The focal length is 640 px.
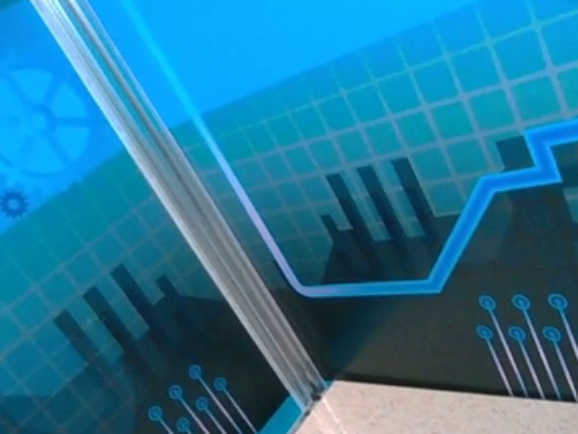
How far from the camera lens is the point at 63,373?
27.55 inches

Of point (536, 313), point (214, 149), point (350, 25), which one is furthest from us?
point (214, 149)

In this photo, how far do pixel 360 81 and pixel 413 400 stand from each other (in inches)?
15.33

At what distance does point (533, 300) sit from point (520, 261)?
4.5 cm

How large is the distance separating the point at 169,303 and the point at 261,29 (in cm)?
36.0

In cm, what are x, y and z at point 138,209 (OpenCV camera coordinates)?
(-18.4, -0.8, 78.6)

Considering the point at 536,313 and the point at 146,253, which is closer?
the point at 536,313

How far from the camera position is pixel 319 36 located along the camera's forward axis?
1.898ft

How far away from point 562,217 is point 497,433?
248mm

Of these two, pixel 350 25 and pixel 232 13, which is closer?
pixel 350 25

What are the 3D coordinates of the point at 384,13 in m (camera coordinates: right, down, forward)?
(0.078, -0.164, 0.527)

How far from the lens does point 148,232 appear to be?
791mm

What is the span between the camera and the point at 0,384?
656 mm

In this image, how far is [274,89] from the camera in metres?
0.648

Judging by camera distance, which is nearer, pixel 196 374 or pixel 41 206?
pixel 41 206

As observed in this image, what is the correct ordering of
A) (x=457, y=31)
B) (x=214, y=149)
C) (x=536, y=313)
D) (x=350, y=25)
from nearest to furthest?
1. (x=457, y=31)
2. (x=350, y=25)
3. (x=536, y=313)
4. (x=214, y=149)

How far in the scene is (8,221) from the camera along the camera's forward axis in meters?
0.685

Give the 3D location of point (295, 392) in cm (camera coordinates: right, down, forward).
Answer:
(1.0, 25.4, 89.8)

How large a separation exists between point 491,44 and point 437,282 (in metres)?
0.262

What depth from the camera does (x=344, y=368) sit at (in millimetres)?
851

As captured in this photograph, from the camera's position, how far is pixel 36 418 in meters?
0.673

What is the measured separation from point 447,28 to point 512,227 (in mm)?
183

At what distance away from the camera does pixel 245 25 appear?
0.623 m
